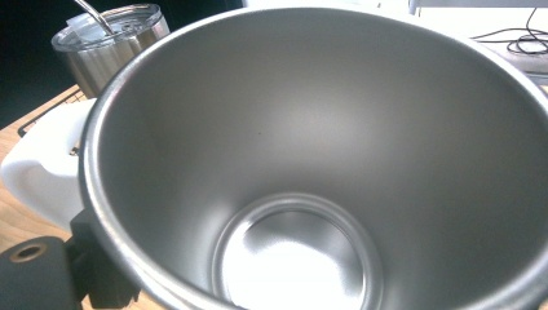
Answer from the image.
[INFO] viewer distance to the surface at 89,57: 20.2cm
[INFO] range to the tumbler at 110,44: 20.2cm
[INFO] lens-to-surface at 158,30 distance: 22.2cm
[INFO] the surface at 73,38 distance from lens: 21.7cm
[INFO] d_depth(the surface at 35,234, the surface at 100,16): 7.0cm
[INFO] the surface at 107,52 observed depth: 20.4cm
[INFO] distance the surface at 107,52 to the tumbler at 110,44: 0.6cm
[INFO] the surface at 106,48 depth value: 20.2cm
